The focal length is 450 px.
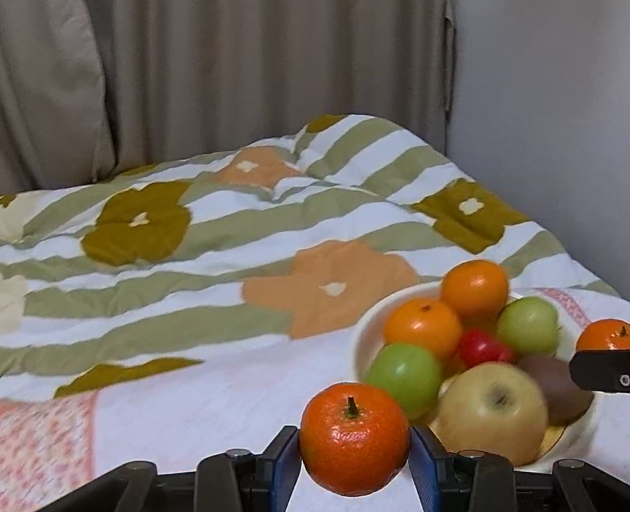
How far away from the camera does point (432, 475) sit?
102 millimetres

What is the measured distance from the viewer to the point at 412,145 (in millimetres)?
1090

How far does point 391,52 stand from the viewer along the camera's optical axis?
4.379ft

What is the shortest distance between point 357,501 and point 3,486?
283mm

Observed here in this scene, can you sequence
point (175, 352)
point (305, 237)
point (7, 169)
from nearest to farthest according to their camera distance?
point (175, 352), point (305, 237), point (7, 169)

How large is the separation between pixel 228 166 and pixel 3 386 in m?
0.745

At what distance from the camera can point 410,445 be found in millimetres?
133

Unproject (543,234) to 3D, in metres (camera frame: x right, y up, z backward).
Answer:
(0.415, 0.051, -0.762)

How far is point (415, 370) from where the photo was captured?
29.1 centimetres

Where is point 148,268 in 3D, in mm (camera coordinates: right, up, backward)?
(-320, -16, -834)

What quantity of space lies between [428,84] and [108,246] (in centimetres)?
106.7

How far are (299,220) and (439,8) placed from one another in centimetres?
88.2

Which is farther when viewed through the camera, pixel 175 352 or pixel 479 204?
pixel 479 204

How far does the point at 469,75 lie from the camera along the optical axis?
4.175 feet

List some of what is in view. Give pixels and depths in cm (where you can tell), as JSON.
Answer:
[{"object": "yellow apple", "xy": [491, 406], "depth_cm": 24.8}, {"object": "brown kiwi", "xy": [552, 391]}, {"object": "tangerine", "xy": [354, 439], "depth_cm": 12.7}]

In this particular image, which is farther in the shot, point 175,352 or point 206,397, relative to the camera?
point 175,352

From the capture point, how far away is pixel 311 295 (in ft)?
2.376

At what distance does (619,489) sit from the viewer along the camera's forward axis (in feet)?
0.229
